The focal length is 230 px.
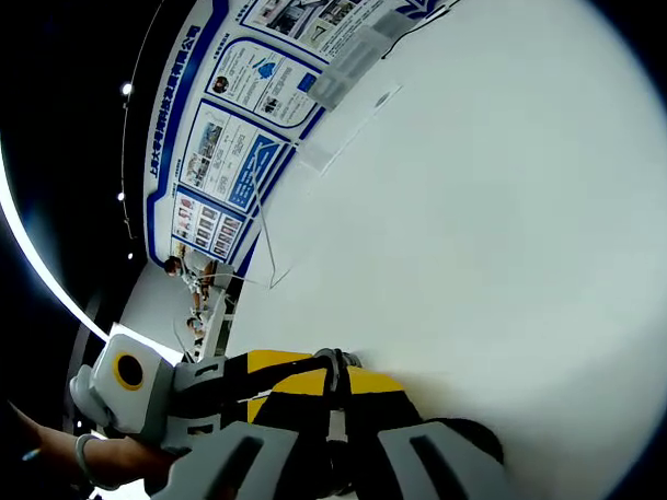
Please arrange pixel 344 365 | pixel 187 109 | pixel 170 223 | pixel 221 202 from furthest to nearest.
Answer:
pixel 170 223
pixel 221 202
pixel 187 109
pixel 344 365

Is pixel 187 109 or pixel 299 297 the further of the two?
pixel 187 109

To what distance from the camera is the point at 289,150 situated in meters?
2.16

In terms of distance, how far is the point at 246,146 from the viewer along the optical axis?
2084 millimetres

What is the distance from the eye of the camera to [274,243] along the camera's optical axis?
561 mm

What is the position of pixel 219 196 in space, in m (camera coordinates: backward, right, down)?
(-2.565, -1.399, -0.671)

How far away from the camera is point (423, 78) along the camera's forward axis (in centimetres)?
24.4

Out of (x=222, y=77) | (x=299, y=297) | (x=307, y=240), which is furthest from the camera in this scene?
(x=222, y=77)

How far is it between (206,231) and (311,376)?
11.362 ft

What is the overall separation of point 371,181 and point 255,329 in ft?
1.06

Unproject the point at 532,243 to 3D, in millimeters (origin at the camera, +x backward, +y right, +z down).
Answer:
(-72, 85, -4)

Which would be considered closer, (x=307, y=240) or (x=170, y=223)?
(x=307, y=240)

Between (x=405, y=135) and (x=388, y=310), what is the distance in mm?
182

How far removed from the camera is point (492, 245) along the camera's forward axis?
0.302ft

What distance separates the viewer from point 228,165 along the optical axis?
7.382 feet

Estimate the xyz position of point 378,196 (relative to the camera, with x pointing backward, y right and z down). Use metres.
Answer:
(-0.211, 0.042, -0.050)

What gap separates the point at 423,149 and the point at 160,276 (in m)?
4.98

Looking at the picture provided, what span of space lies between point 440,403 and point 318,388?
0.180 feet

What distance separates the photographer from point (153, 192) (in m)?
2.47

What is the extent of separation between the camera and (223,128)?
1.91m

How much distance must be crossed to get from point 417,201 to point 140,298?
5.01m

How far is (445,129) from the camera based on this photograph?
160 mm

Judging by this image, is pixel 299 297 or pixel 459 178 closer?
pixel 459 178
